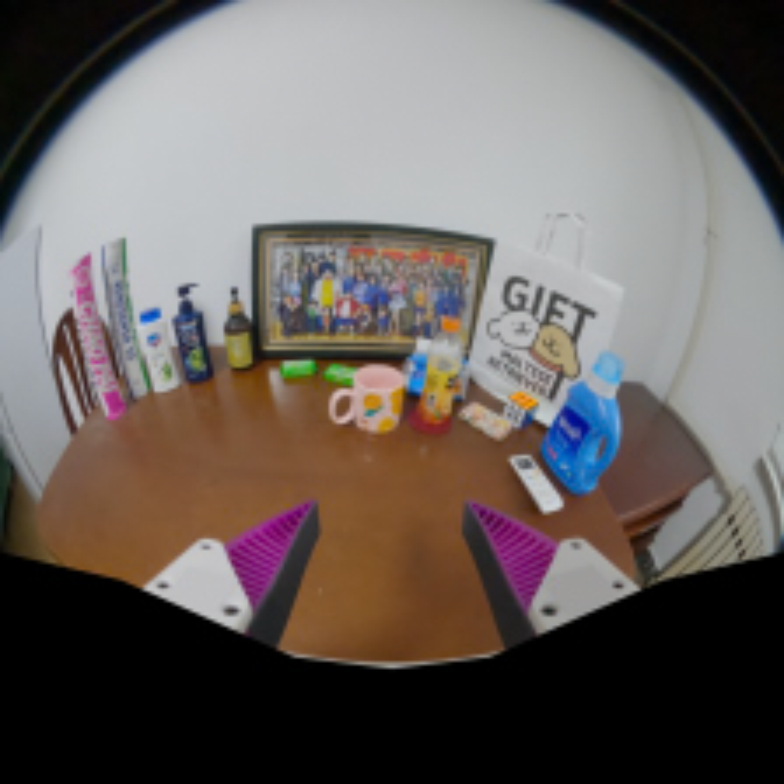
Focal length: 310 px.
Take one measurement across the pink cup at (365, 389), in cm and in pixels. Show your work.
True size: about 11.7 cm
Edge pixels: (365, 369), (365, 428)
Size in the image = 428 - 369 = 59 px
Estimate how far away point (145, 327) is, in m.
0.500
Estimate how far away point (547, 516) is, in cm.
42.9
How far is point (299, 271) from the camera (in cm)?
69.7
